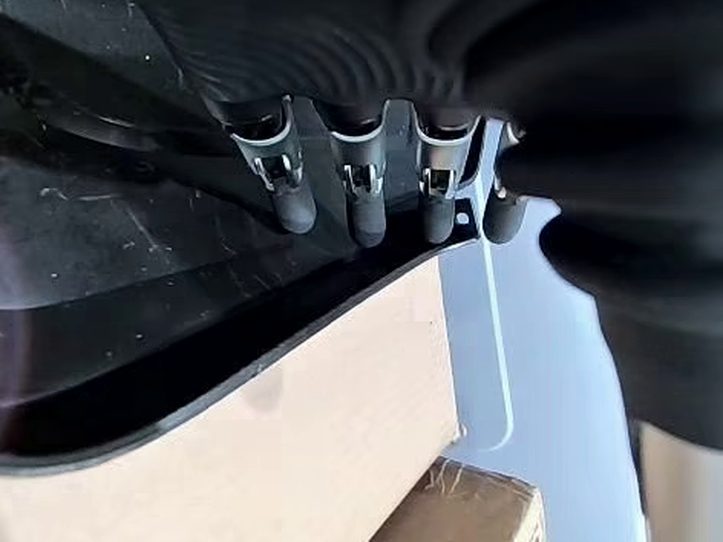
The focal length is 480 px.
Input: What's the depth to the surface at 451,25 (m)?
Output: 0.069 meters
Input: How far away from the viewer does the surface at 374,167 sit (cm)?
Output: 16.0 centimeters
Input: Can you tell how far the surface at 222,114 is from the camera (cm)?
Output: 11.3 centimeters
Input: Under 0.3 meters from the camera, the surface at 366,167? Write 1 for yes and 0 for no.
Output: 1
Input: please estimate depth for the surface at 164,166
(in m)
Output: 0.167 meters
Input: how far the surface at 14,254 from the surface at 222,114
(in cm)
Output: 6.6 centimeters
